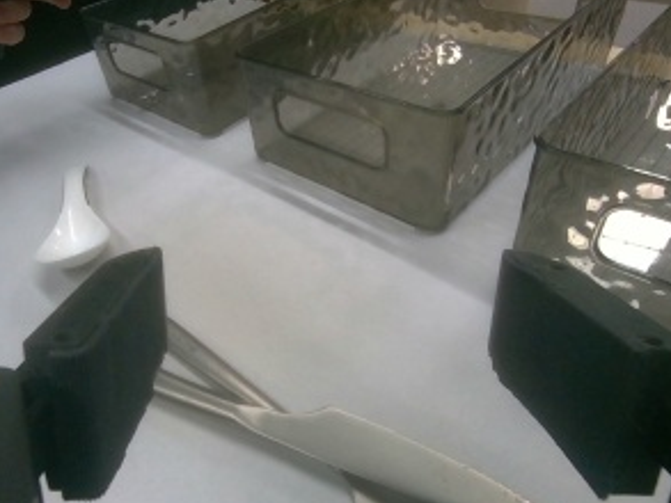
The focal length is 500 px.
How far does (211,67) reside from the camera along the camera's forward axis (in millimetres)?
349

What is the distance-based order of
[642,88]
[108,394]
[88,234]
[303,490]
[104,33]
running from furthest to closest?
[104,33], [642,88], [88,234], [303,490], [108,394]

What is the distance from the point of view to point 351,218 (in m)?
0.303

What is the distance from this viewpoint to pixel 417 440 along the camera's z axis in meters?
0.201

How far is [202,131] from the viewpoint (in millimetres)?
377

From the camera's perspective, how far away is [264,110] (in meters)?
0.317

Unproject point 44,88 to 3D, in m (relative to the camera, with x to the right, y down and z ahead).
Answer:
(-0.289, -0.163, 0.463)

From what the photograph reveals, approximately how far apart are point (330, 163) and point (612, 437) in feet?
0.808

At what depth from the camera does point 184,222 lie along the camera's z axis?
306 millimetres

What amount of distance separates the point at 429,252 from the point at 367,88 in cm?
19.9

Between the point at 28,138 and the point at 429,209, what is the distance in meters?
0.339

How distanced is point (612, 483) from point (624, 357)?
2.0 cm

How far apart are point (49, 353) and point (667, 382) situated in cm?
8.1

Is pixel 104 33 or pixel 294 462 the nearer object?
pixel 294 462

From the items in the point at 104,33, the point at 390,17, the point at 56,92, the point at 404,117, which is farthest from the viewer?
the point at 56,92

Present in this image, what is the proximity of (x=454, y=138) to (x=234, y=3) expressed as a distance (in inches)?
14.82

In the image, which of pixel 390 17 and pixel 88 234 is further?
pixel 390 17

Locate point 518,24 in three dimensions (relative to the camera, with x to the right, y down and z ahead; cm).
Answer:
(15.7, -19.8, 44.6)

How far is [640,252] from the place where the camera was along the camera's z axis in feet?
0.693

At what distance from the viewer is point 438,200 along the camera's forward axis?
271 millimetres

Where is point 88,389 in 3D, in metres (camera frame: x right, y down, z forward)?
(-0.033, 0.018, 0.063)

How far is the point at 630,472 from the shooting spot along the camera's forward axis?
0.076 m

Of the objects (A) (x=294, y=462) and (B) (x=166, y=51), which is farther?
(B) (x=166, y=51)
